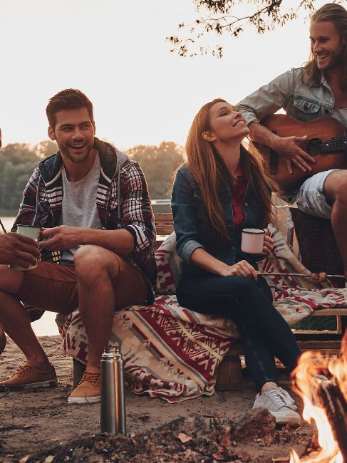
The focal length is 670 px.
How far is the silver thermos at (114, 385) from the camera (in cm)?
301.8
